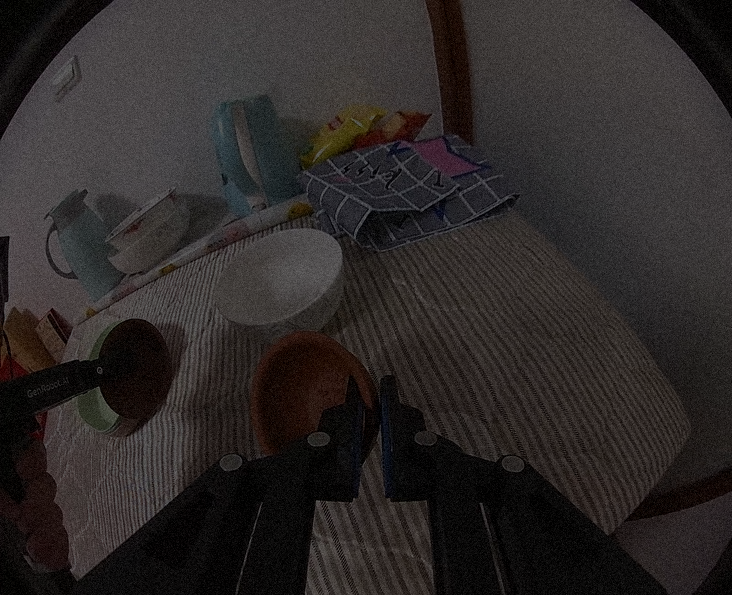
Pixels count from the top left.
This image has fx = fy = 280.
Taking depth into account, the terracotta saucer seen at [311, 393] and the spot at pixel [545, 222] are 50 centimeters apart.
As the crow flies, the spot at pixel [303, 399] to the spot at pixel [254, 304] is 16 centimeters.
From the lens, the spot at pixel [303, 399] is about 13 centimeters away.
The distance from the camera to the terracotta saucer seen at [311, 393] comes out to 13 centimeters.
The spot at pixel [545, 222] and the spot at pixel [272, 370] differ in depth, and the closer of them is the spot at pixel [272, 370].
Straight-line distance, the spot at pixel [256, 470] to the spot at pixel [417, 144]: 43 centimeters.
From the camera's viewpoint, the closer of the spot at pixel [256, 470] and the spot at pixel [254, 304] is the spot at pixel [256, 470].
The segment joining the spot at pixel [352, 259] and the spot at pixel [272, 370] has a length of 22 centimeters.
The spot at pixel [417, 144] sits 37 centimeters from the camera.
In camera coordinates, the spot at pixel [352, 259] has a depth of 32 centimeters.
